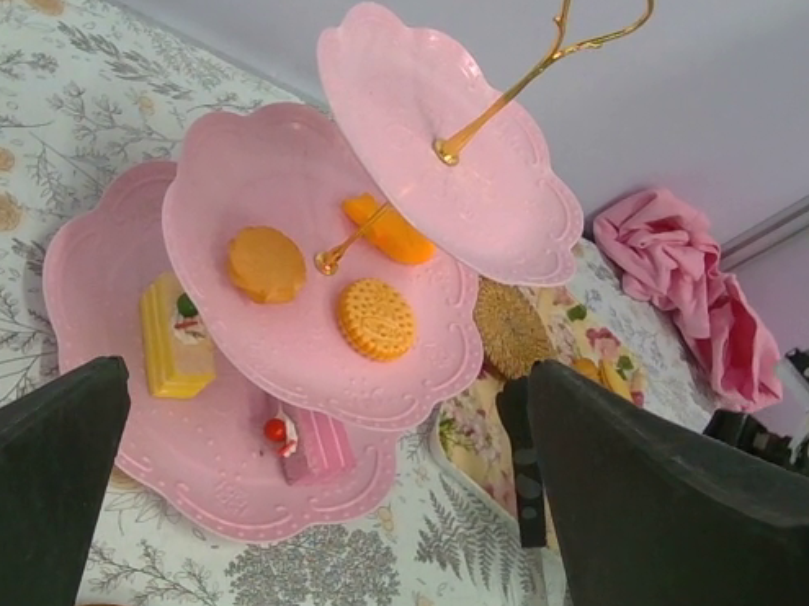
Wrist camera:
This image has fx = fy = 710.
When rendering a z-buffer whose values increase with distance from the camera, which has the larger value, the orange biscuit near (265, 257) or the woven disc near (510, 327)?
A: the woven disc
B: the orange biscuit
A
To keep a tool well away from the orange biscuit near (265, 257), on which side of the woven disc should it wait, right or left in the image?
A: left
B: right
B
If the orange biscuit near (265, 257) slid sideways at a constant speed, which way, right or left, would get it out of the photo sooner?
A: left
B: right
A
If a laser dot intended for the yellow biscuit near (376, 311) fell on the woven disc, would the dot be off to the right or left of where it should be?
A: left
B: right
B
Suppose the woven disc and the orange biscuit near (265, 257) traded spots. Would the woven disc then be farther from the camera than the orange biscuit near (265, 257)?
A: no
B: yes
A
